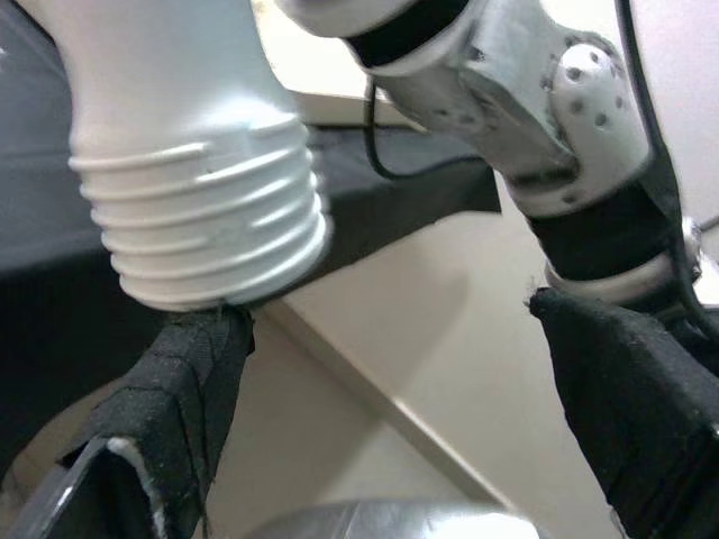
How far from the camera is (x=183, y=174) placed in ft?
0.264

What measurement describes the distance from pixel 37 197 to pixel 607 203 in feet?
0.830

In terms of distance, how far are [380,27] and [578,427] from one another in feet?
0.418

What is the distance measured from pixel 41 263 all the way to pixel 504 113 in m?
0.188

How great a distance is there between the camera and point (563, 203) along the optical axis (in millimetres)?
199

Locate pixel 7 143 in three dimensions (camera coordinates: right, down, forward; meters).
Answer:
(-0.173, -0.062, 0.221)

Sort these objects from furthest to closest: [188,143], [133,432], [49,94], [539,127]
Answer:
[49,94] → [539,127] → [188,143] → [133,432]

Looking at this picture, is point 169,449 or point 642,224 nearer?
point 169,449

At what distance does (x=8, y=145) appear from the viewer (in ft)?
0.724

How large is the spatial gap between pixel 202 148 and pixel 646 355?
0.265 feet

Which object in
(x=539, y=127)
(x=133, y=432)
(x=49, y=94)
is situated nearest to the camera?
(x=133, y=432)

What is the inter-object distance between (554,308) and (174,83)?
8.7cm

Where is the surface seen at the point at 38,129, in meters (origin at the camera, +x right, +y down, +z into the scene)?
(-0.173, -0.075, 0.242)

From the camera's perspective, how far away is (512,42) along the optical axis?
0.148 meters

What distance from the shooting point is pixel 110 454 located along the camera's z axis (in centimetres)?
5.6

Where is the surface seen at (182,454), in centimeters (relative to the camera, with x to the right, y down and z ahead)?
(-2.7, 2.7, 6.7)

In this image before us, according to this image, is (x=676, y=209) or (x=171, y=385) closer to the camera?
(x=171, y=385)

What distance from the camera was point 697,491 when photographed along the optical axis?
0.201 ft

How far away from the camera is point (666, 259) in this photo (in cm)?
20.3

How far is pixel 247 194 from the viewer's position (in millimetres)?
84

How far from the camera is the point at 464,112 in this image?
0.551 feet

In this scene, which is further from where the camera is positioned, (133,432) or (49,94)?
(49,94)

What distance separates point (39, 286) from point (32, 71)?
0.181 metres
